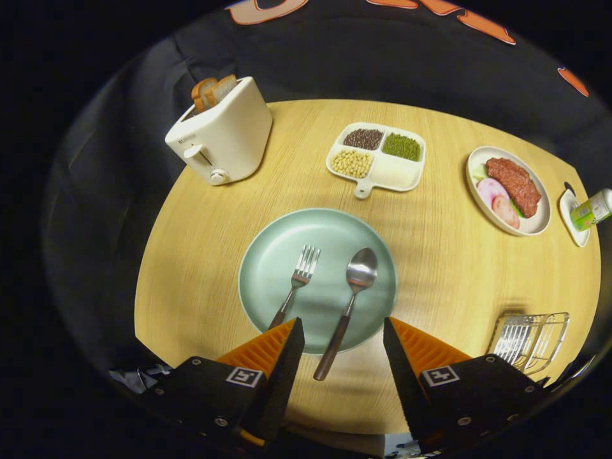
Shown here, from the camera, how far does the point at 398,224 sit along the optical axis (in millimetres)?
289

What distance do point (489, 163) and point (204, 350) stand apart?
0.655 meters

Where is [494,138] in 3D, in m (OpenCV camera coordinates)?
(0.451, -0.281, 0.311)

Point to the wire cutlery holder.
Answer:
(530, 341)

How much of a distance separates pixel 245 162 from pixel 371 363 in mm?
418

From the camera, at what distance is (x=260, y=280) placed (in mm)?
295

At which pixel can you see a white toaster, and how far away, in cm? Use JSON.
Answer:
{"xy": [221, 134], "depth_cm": 26.8}

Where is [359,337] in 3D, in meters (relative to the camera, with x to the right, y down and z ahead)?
(0.060, 0.152, 0.218)

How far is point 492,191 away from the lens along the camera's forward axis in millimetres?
244

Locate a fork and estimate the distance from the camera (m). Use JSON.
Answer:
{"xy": [296, 284], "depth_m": 0.280}

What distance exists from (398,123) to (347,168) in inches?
8.23

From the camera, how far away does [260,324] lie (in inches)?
9.94

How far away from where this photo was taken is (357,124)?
38.4 centimetres

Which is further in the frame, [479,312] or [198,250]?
[198,250]

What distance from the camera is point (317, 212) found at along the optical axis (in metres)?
0.292

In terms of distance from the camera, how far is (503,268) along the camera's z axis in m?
0.209

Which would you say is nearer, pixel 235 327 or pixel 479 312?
pixel 479 312

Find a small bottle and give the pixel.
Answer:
(595, 208)

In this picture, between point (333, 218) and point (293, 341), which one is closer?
point (293, 341)

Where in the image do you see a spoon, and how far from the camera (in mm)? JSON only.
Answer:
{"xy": [362, 269], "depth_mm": 262}

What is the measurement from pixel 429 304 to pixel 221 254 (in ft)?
1.115

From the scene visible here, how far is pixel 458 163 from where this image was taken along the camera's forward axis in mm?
305

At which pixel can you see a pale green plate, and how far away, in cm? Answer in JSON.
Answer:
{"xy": [269, 280], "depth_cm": 29.3}
